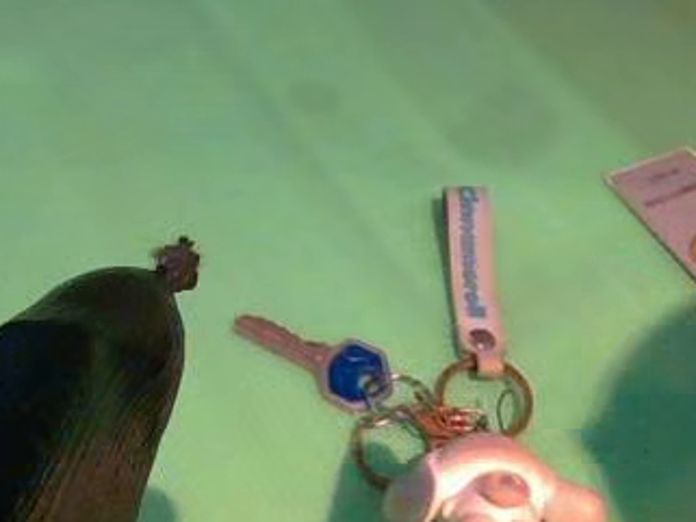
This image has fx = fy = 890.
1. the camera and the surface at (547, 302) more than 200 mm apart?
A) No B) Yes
B
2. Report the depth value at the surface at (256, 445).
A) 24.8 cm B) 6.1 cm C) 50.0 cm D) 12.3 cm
A
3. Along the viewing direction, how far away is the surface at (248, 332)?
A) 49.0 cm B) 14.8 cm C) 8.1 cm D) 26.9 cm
D
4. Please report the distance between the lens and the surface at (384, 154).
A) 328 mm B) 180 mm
A
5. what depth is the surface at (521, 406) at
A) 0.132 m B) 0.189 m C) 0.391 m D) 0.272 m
D
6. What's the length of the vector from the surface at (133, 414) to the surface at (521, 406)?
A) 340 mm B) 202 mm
B
